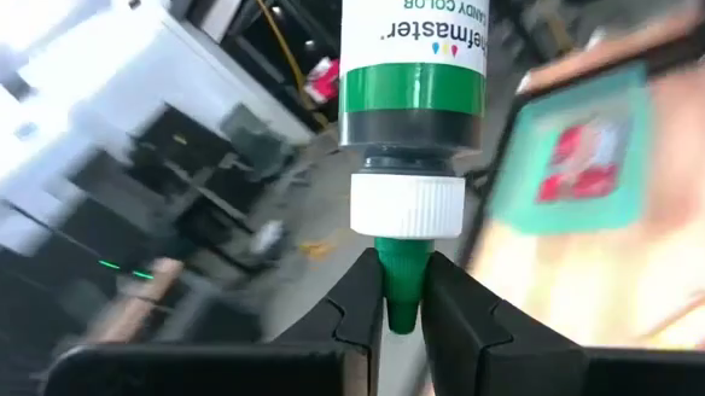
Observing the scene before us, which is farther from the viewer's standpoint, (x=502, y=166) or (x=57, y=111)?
(x=57, y=111)

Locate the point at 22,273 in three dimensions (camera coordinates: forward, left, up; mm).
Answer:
(2809, 2356, -539)

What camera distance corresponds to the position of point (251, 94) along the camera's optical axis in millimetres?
4440

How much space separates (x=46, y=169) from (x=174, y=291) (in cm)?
149.6

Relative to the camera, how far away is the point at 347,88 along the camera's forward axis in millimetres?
91

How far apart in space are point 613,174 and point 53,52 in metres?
4.293

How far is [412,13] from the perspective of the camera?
0.081 metres

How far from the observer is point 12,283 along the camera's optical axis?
276.4 centimetres

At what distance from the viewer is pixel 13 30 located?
3.258m

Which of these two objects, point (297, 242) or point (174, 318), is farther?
point (297, 242)

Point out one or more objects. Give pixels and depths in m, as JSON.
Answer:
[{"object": "candy-colour bottle", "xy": [413, 68], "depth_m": 0.082}]

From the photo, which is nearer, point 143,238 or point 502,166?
point 502,166

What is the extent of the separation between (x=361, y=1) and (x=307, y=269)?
3018 millimetres

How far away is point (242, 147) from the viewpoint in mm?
4329

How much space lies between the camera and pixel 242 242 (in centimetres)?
409.1

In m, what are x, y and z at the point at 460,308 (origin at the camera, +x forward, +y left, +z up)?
(0.071, -0.020, -0.020)

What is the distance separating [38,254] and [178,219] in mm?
971

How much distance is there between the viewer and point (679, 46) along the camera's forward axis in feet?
1.951
